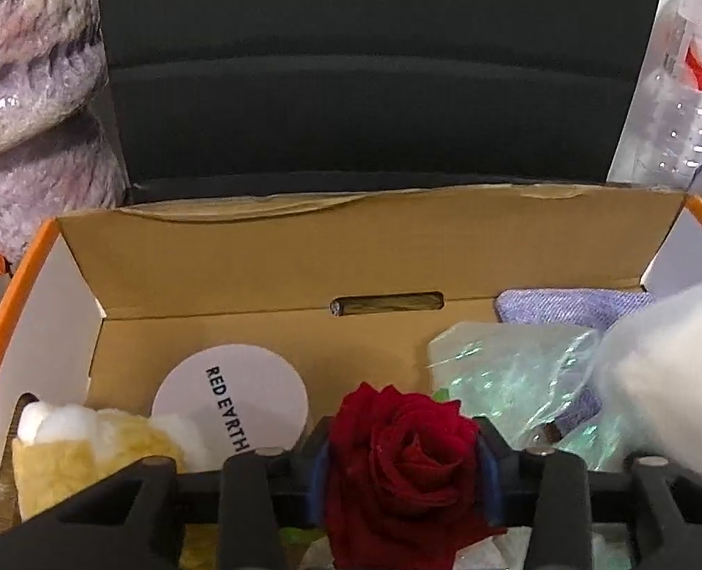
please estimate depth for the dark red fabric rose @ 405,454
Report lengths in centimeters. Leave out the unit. 12.1
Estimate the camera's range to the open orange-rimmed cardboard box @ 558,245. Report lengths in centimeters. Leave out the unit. 25.2
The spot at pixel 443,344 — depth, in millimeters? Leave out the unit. 213
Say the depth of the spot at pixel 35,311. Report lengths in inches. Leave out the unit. 7.6
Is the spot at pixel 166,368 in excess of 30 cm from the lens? no
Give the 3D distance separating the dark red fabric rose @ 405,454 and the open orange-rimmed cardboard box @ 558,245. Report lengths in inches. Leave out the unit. 6.8
